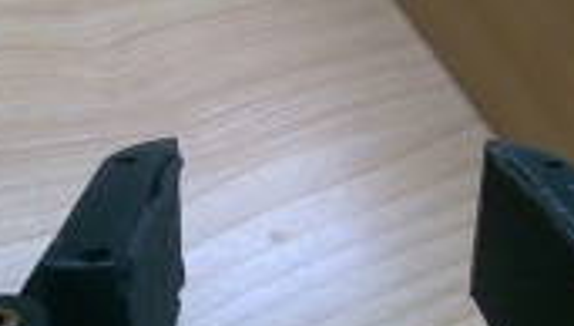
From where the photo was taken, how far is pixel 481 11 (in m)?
0.201

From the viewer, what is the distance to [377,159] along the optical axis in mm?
192

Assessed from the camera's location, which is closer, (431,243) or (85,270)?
(85,270)

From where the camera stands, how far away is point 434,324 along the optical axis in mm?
167

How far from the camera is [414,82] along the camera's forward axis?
213 mm

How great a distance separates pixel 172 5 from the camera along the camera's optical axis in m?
0.209

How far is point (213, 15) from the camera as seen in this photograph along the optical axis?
0.210 m

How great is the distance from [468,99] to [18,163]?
0.411 feet

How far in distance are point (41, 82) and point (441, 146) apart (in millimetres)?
107

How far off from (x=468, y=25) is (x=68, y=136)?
0.113 metres

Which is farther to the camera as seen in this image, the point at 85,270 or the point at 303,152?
the point at 303,152

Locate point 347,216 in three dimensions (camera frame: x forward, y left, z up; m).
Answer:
(0.179, -0.015, -0.013)

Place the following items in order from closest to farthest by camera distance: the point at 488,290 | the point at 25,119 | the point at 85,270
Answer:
1. the point at 85,270
2. the point at 488,290
3. the point at 25,119

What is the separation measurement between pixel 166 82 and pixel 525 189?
0.122 meters

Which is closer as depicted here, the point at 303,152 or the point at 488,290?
the point at 488,290

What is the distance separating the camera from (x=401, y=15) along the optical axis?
0.756 ft

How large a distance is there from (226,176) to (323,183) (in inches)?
0.97

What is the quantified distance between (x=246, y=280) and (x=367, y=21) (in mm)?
99

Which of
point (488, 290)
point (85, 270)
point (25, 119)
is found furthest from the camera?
point (25, 119)

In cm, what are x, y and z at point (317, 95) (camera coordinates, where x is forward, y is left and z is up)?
(20.1, -0.8, 1.8)

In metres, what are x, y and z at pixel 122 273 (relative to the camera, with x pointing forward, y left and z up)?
(0.072, 0.016, -0.011)

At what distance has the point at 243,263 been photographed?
165mm

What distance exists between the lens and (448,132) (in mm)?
205
